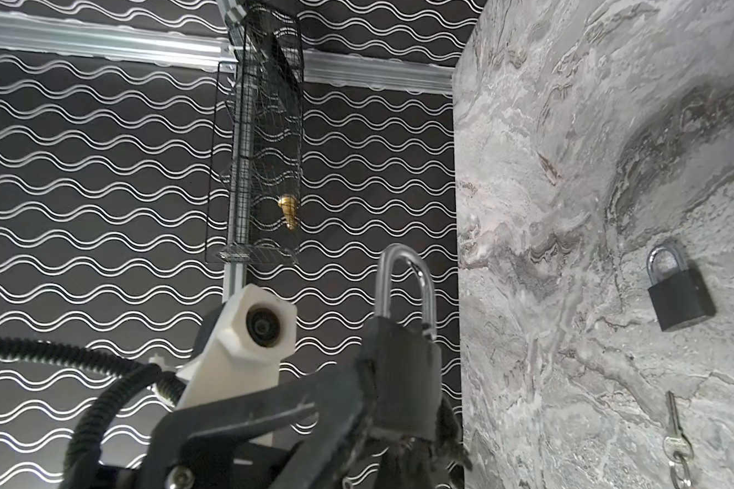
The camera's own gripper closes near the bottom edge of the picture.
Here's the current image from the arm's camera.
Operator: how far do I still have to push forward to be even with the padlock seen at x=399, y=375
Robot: Looks like 0.017 m.
